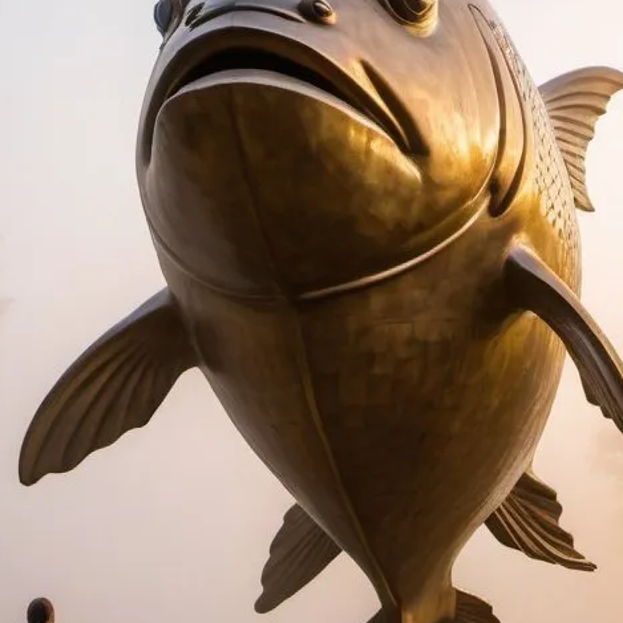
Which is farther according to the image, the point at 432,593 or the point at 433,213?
the point at 432,593

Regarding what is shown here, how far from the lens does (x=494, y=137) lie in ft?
19.6

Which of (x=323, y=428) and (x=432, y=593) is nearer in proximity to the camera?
(x=323, y=428)

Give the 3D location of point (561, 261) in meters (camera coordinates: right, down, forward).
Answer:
(1.59, -0.32, 7.35)

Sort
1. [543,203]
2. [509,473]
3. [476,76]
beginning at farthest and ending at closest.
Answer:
[509,473] → [543,203] → [476,76]

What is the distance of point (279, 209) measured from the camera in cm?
515

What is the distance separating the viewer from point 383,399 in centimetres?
649

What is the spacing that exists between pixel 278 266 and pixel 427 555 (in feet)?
10.7

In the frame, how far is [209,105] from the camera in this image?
4754mm

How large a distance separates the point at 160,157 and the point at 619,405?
2.77 meters

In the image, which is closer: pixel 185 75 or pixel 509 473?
pixel 185 75

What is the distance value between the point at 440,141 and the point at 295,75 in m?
0.94

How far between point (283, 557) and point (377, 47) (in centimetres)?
558

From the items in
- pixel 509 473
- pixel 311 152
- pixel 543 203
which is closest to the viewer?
pixel 311 152

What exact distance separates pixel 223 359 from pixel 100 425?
1168 millimetres

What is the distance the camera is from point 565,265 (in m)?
7.50

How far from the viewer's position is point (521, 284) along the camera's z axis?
646cm

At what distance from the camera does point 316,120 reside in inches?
189

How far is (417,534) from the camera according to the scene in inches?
301

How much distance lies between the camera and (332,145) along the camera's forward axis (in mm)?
4925

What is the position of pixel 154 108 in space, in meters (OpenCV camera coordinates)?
(-0.73, -0.95, 5.37)

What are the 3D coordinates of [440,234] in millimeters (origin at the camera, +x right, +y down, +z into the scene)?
(650, -390, 5815)

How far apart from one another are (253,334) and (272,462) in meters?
1.31
